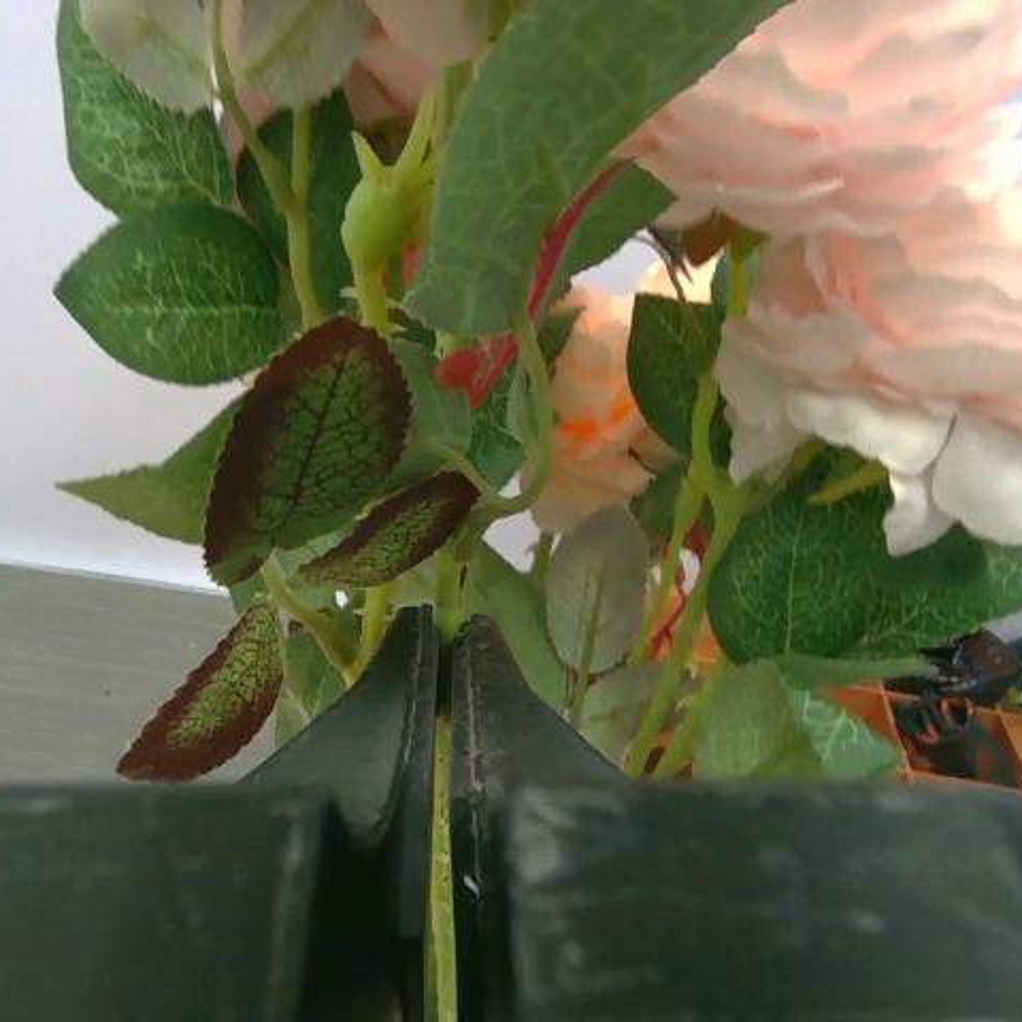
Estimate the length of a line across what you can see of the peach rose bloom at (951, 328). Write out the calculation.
Physical size ≈ 4.9 cm
Endpoints: (944, 202), (964, 527)
Size in pixels = √((964 - 944)² + (527 - 202)²) = 326 px
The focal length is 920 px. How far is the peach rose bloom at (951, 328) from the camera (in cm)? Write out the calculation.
Depth = focal length · physical size / size in pixels = 920 · 4.9 / 326 = 13.8 cm
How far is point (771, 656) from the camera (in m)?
0.176
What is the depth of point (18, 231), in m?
0.677
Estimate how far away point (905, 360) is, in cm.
13.5
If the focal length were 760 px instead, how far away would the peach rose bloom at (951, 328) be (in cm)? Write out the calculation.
Depth = focal length · physical size / size in pixels = 760 · 4.9 / 326 = 11.4 cm
